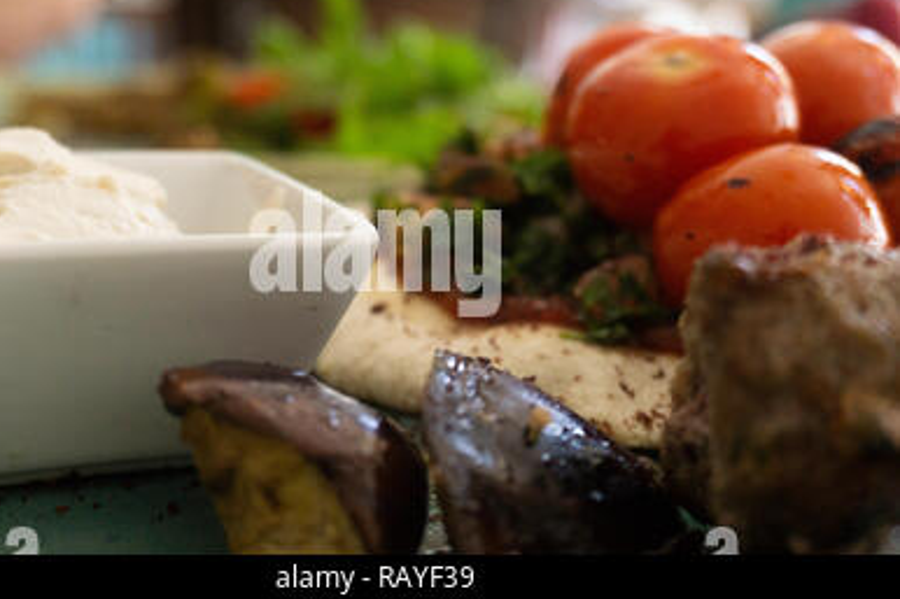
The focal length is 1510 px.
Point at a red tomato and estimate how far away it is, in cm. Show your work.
Position in the image: (763, 208)
Endpoints: (654, 234), (868, 185)
Size in pixels = √((868 − 654)² + (234 − 185)²) = 220 px
Real size ≈ 4.1 cm
Distance = focal length × real size / size in pixels = 1510 × 4.1 / 220 = 28.1 cm
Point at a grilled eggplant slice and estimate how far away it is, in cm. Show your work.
Position in the image: (297, 462)
Endpoints: (162, 385), (423, 530)
Size in pixels = √((423 − 162)² + (530 − 385)²) = 299 px
Real size ≈ 4.3 cm
Distance = focal length × real size / size in pixels = 1510 × 4.3 / 299 = 21.7 cm
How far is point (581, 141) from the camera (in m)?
0.322
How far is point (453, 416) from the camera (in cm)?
22.3
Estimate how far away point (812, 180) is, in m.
0.275
